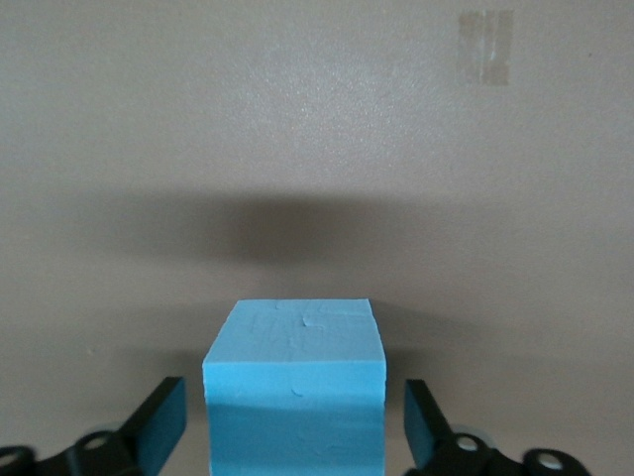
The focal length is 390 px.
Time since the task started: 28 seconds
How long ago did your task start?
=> 28 seconds ago
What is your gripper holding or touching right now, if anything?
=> Nothing; its fingers are open
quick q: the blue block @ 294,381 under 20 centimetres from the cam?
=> yes
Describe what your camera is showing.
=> A light blue block sits between the open black fingers of the gripper, on a plain greyish-beige surface with shadows and a faint strip of tape.
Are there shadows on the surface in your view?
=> Yes, there are
